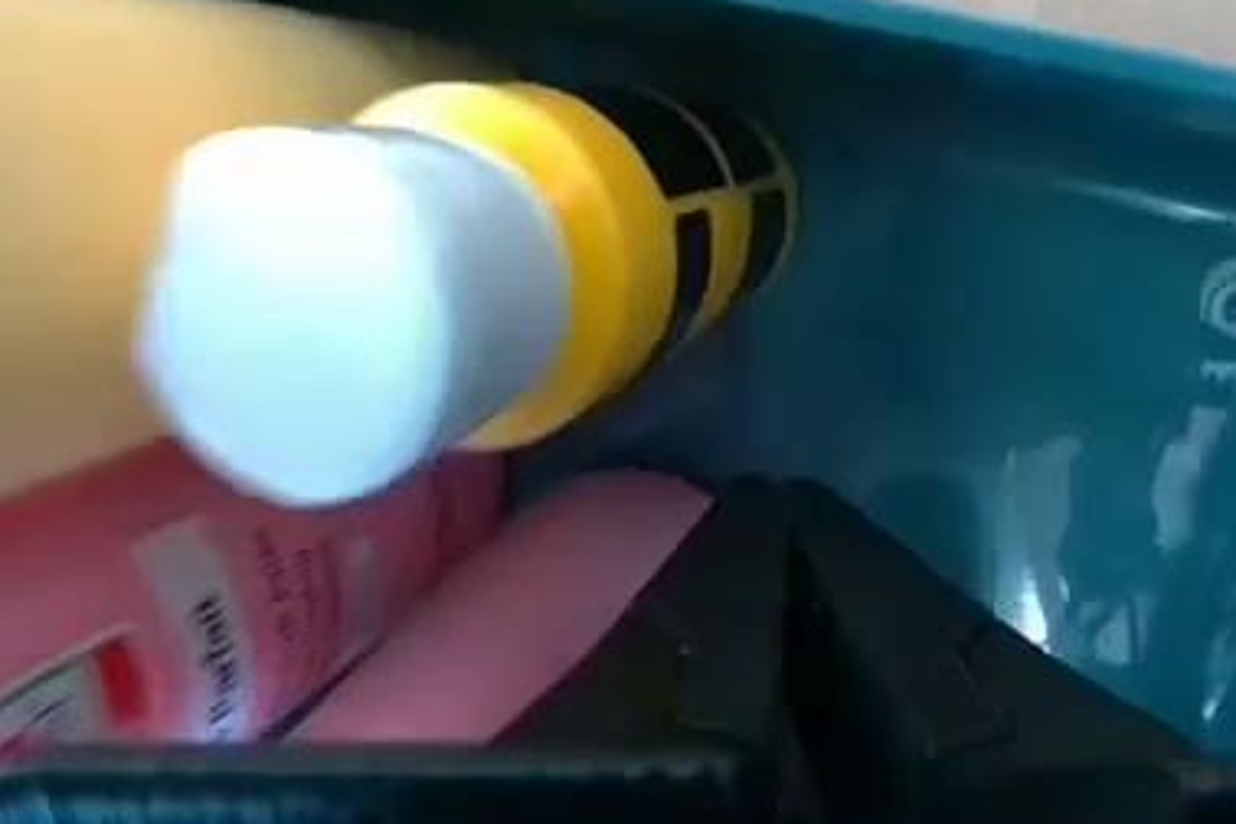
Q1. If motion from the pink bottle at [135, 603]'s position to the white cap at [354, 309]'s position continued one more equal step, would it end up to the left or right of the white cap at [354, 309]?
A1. right

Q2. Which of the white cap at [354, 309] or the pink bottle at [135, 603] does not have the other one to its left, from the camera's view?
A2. the pink bottle

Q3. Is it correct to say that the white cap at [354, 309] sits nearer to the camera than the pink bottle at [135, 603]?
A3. yes

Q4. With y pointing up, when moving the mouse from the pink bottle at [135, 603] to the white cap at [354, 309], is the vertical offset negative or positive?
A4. positive

